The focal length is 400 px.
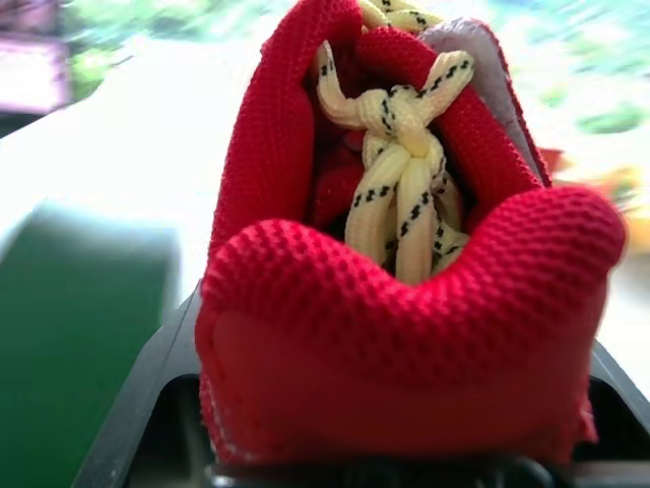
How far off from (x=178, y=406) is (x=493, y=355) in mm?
47

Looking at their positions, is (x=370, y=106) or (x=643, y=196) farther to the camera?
(x=643, y=196)

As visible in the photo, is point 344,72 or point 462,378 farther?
point 344,72

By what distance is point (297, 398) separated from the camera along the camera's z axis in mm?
55

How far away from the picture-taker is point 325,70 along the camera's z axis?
65mm

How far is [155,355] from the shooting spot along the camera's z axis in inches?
2.59

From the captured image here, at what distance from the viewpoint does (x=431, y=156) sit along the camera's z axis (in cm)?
6.4

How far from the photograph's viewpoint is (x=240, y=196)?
5.8 cm

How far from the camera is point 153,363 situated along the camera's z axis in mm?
64

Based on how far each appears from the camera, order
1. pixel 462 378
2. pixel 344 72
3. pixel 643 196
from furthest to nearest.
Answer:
pixel 643 196 → pixel 344 72 → pixel 462 378

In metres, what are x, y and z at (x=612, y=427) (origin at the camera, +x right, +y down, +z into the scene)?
(0.045, 0.028, 0.062)

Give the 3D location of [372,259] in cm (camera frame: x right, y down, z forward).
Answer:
(0.7, 0.2, 6.1)

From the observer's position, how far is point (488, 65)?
6.7 cm

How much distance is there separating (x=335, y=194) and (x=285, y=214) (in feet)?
0.036

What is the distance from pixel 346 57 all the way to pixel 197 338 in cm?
5.5

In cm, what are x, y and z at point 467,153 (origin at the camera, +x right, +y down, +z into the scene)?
(2.3, -1.5, 6.5)

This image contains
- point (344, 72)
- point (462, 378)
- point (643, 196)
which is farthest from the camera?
point (643, 196)

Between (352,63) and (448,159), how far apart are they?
0.025m

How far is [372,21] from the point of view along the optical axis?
0.075 m

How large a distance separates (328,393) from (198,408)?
23mm

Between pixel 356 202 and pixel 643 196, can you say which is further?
pixel 643 196

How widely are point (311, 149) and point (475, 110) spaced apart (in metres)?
0.028

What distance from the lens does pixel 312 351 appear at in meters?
0.053
